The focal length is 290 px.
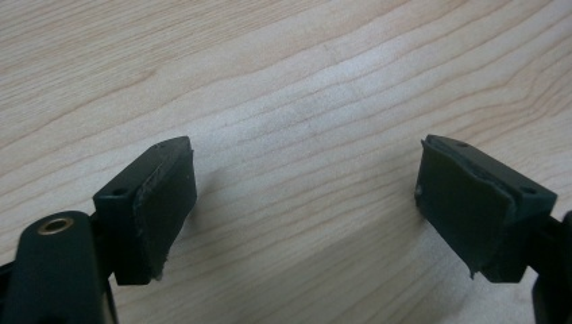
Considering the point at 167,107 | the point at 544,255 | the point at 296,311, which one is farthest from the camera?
the point at 167,107

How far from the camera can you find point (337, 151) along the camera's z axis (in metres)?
0.107

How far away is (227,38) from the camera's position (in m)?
0.124

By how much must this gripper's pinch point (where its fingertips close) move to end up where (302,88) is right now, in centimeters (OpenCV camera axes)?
(0.2, -2.4, 0.8)

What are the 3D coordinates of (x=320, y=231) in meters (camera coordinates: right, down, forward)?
(0.012, 0.023, 0.099)

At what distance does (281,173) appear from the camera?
0.106 m

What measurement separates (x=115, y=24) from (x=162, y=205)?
0.102m

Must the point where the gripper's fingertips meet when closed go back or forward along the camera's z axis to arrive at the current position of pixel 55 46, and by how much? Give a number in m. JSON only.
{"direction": "forward", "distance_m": 0.019}

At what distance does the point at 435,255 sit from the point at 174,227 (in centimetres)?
8.2

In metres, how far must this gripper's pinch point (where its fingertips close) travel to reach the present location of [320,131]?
0.011

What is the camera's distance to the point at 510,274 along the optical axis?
2.64 inches

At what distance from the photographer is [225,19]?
0.418 feet

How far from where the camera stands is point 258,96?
115 mm

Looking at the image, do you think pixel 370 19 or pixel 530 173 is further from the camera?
pixel 370 19

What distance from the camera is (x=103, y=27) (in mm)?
129

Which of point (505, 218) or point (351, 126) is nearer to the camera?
point (505, 218)

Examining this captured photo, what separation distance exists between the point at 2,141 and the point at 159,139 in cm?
6.3

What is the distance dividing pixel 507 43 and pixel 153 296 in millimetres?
164

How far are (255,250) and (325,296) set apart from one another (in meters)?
0.027

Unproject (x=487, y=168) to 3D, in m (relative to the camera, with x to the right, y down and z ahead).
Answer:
(0.048, 0.001, 0.070)

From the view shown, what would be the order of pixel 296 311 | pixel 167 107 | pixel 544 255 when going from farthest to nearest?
pixel 167 107, pixel 296 311, pixel 544 255

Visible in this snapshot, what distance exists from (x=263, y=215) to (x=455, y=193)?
5.9 cm

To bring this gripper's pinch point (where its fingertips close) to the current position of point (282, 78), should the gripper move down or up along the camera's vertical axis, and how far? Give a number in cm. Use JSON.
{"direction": "up", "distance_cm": 2.9}

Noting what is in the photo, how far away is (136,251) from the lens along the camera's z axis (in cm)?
6.5

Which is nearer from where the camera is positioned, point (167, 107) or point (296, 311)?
point (296, 311)

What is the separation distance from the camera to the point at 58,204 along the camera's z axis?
105 mm

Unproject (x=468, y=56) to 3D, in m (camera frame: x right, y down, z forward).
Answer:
(0.074, -0.043, 0.118)
